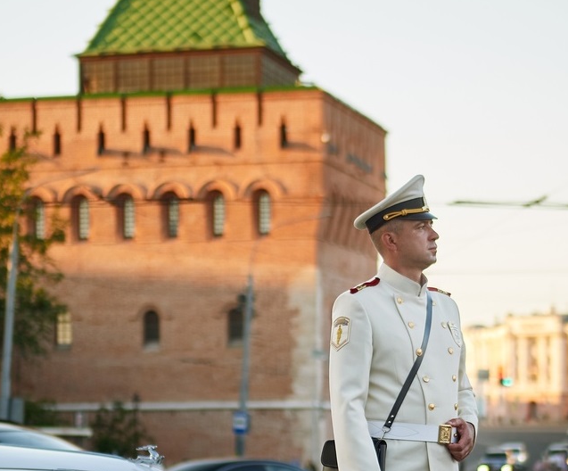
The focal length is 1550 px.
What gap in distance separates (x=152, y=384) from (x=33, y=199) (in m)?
8.00

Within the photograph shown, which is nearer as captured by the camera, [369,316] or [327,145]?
[369,316]

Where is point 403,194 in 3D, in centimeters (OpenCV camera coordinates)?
(43, -15, 563)

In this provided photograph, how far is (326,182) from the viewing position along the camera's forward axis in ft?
181

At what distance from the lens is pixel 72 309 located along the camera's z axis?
55.8 metres

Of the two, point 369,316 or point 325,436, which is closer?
point 369,316

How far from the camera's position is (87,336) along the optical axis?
5554cm

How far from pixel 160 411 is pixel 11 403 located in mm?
23489

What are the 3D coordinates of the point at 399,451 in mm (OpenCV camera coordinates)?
(402, 750, 5361)

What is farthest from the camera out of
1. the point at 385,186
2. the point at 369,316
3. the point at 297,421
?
the point at 385,186

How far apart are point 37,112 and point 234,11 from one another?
8736 mm

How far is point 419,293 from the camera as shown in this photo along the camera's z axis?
18.4 feet

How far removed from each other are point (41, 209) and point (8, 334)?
78.0 feet

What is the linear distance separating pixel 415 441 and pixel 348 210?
52793 mm

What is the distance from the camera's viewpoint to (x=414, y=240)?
5.57m

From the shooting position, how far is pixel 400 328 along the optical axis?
5.48 m

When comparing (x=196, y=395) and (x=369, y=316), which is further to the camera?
(x=196, y=395)

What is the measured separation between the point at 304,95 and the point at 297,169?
8.60 ft

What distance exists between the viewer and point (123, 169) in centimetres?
5615

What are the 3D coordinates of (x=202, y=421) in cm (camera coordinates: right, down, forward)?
(-282, 645, 5365)

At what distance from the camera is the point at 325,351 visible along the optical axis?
184 ft

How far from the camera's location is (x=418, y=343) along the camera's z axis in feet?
18.0

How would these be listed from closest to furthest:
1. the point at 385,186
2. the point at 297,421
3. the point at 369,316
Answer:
the point at 369,316 < the point at 297,421 < the point at 385,186
